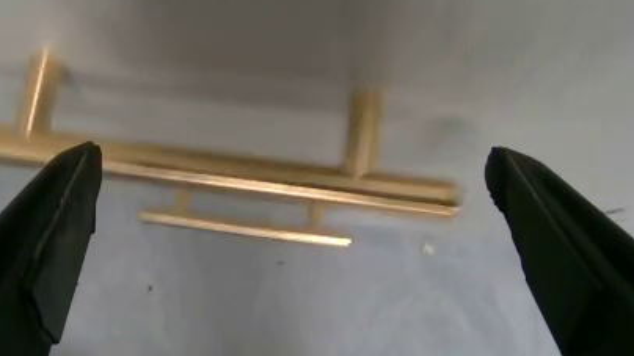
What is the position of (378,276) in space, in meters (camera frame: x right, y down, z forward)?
(0.064, 0.106, 0.568)

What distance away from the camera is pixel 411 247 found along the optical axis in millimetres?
583

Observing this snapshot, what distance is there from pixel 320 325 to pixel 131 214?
241 mm

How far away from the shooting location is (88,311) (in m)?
0.532

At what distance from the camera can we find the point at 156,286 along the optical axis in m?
0.543

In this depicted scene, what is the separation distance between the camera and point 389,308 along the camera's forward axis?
0.562m

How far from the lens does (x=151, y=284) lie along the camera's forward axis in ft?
1.783

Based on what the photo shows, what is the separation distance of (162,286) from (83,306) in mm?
87

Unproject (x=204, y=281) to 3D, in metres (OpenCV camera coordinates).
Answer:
(-0.123, 0.112, 0.547)

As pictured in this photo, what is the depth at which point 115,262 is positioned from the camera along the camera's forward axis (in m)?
0.546

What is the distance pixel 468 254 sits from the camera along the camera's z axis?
59.4 cm

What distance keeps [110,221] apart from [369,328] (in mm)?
305

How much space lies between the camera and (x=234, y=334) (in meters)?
0.538

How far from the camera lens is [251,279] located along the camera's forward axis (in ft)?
1.808

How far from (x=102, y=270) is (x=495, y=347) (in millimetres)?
430

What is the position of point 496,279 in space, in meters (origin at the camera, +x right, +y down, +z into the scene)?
(0.195, 0.112, 0.593)
